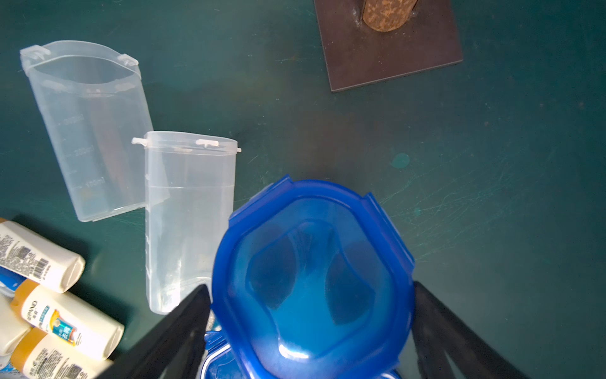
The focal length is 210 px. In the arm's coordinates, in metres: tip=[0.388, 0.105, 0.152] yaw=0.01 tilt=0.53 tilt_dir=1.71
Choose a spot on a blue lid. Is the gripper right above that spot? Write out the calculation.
Blue lid: at (314, 292)
Where the gripper would land: (305, 296)
Offset right in the image ≈ 0.004 m
Offset up in the image ≈ 0.001 m
Image right, in the arm's axes = (cos(yaw), sin(yaw)) = (cos(0.01), sin(0.01)) = (1.000, 0.010)
Image up, in the arm's axes = (-sin(yaw), cos(yaw)) = (-0.010, 1.000)
Move = offset right × image right + offset up × image up = 0.004 × (1.000, 0.010) + 0.001 × (-0.010, 1.000) = (0.004, 0.001) m
New position = tip + move = (0.388, 0.105) + (0.004, 0.001) = (0.392, 0.106) m
Length of the move = √(0.004² + 0.001²) = 0.004 m
Lined up (within 0.02 m)? 0.004 < 0.02, so yes
